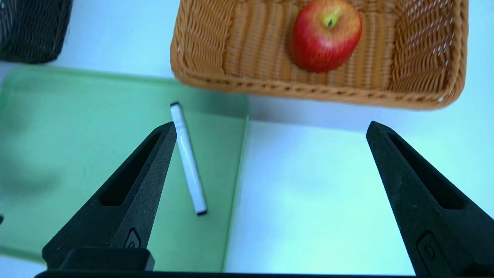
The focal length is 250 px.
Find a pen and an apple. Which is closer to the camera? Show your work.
Pen: pixel (188, 162), depth ≈ 32.1 cm
Apple: pixel (326, 36), depth ≈ 26.8 cm
Comparison: 26.8 < 32.1
Closer: apple
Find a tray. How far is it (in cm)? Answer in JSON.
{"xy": [77, 154], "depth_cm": 35.6}
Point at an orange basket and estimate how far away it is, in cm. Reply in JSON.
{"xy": [232, 50], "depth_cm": 35.1}
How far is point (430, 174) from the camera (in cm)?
8.4
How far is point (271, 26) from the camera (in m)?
0.35
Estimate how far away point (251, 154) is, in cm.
33.0
